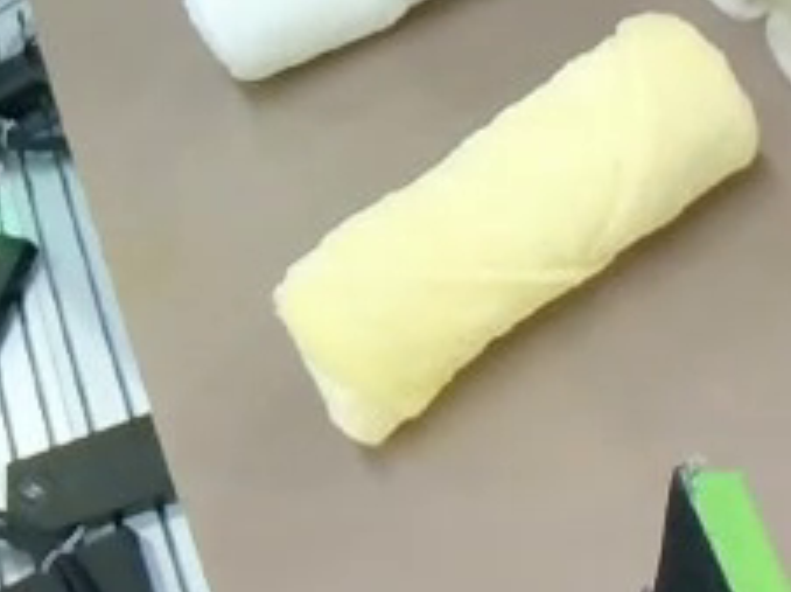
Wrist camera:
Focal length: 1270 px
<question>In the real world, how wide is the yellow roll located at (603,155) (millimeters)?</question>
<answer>approx. 77 millimeters</answer>
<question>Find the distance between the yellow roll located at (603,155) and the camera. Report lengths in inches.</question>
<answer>approx. 20.3 inches</answer>
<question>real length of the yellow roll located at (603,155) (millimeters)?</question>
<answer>approx. 217 millimeters</answer>
